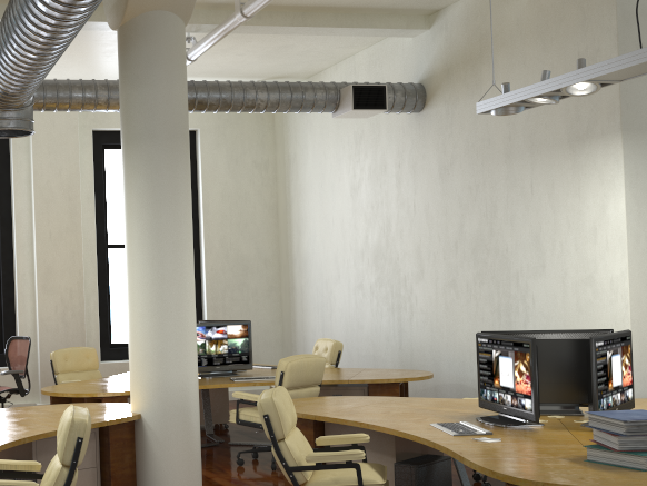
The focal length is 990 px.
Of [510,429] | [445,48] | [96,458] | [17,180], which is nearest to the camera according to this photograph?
[510,429]

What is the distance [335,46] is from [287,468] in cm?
716

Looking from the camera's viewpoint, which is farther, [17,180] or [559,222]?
[17,180]

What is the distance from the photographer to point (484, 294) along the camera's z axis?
10204mm

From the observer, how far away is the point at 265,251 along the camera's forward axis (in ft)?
48.1

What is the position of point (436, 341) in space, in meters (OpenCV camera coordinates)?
(1.16, 1.06, 10.99)

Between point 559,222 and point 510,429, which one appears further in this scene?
point 559,222

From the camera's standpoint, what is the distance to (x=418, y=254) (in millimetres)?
11284

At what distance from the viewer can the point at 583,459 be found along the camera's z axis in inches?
207

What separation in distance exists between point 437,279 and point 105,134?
554 cm

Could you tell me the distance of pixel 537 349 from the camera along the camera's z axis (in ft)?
20.8

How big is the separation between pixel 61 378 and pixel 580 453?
6.68 metres

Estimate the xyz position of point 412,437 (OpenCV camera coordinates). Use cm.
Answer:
(51, 116, 610)

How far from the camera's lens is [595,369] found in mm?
6209

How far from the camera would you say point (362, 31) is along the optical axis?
427 inches

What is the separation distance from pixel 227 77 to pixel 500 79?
176 inches

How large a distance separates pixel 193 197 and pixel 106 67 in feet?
9.59

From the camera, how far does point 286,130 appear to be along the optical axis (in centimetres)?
1445

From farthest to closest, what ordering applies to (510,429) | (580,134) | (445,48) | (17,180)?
(17,180) > (445,48) > (580,134) > (510,429)

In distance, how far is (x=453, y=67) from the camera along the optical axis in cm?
1063

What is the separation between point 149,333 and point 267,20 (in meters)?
4.30

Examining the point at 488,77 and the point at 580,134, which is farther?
the point at 488,77

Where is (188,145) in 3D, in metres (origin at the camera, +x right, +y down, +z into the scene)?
(-1.01, -0.74, 7.41)
